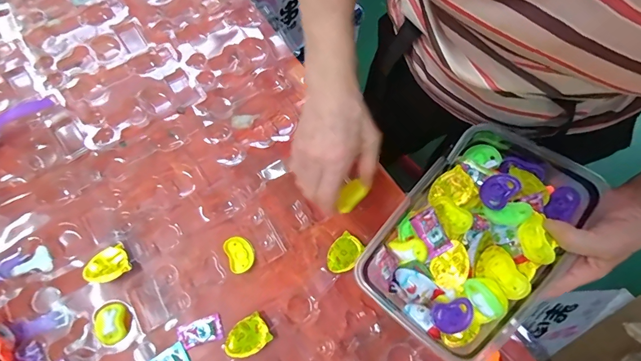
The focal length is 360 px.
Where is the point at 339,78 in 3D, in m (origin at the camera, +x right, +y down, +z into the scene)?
(0.018, -0.101, 0.352)

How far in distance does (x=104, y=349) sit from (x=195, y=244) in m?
0.152

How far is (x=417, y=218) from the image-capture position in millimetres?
385

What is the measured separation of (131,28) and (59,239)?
340mm

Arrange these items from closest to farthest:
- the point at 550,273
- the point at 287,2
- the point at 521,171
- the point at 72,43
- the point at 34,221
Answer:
1. the point at 550,273
2. the point at 521,171
3. the point at 34,221
4. the point at 72,43
5. the point at 287,2

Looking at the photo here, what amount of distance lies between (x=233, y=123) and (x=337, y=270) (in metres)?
0.265

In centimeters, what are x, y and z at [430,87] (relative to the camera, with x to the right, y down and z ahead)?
(13.1, -11.0, 42.5)

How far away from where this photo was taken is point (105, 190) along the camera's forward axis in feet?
1.584

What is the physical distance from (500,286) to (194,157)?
41.9 centimetres

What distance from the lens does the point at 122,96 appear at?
53.0cm

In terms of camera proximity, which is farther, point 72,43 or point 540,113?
point 72,43

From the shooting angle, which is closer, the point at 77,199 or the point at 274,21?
the point at 77,199

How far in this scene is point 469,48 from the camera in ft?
1.050

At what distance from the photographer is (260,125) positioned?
53.7cm

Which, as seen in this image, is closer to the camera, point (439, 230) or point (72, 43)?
point (439, 230)

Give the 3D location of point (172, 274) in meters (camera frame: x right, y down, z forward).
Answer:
(-0.186, 0.118, 0.446)

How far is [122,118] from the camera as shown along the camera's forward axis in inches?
20.45

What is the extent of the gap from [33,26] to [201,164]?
36.4 centimetres

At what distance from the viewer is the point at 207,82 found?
544 millimetres

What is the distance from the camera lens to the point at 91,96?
525 millimetres

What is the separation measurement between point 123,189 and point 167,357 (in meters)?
0.225

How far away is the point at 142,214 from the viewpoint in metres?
0.476

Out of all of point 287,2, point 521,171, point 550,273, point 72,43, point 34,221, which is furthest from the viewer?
point 287,2
